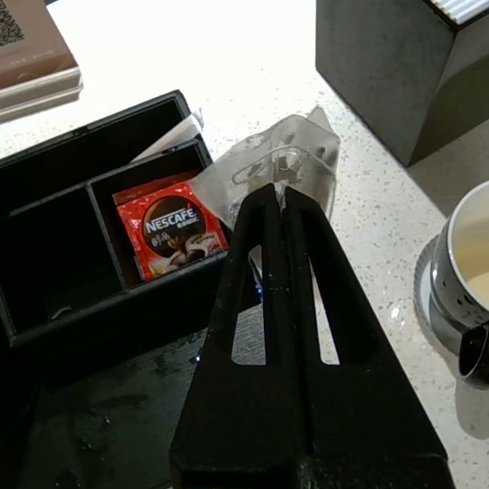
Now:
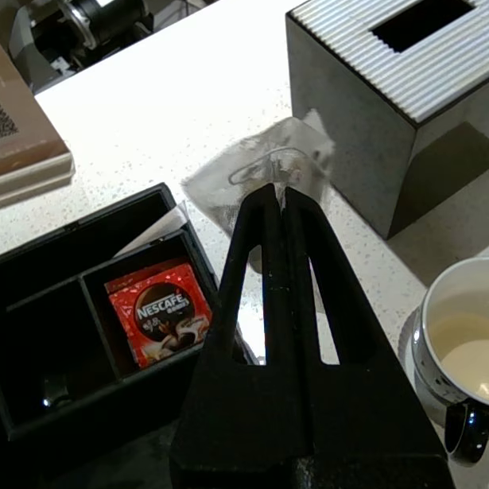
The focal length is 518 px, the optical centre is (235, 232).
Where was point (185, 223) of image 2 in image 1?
[200, 133]
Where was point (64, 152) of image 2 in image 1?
[73, 66]
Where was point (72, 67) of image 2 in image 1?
hidden
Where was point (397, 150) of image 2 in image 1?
[432, 59]
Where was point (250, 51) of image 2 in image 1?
out of view
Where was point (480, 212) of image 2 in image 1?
out of view
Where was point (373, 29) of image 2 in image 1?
out of view
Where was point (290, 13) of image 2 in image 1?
out of view
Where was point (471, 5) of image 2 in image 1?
out of view
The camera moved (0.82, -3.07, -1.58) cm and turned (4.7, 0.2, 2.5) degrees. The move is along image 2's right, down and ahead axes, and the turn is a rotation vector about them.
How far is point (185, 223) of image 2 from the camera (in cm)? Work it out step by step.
In image 1: (200, 133)
Lens distortion: small
Corrected for the turn = (200, 133) rotated by (-4.7, -0.2, -2.5) degrees = (195, 178)
Shift in y = 178 - 223 = -45 px
Pixels from centre = 178 - 232 = -54 px
Depth = (focal length * move down - pixels from centre * move ahead) / shift = (518 * (-3.07) - (-54) * (-1.58)) / (-45) = (-1590.26 - 85.32) / (-45) = -1675.58 / (-45) = 37.2 cm
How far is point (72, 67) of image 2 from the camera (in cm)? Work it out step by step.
In image 1: hidden, so can't triangulate
Depth by eye ≈ 151.5 cm
